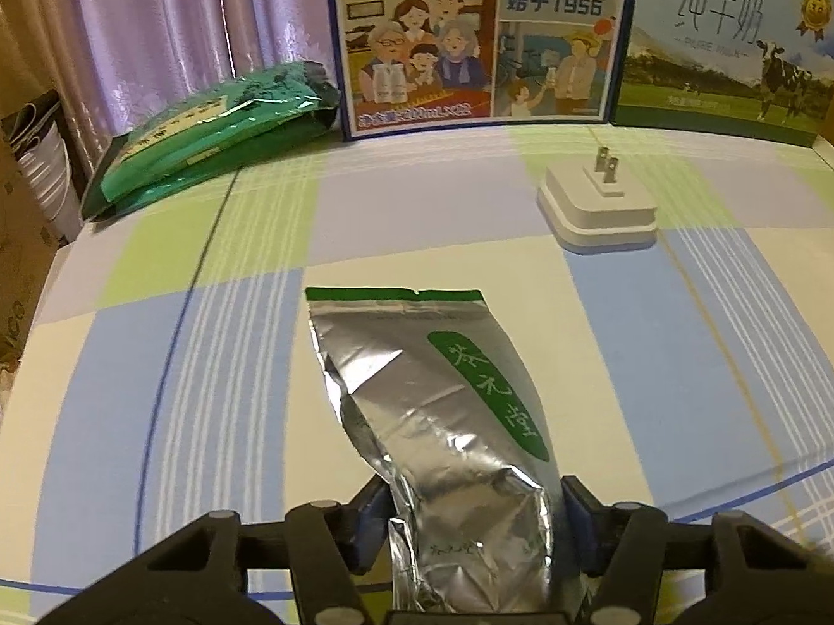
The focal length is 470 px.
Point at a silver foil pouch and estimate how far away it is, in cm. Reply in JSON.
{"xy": [430, 392], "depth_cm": 14.1}
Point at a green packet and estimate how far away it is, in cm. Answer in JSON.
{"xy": [237, 109], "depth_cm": 27.6}
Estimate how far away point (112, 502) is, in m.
0.162
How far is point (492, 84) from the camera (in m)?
0.316
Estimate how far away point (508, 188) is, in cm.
29.5
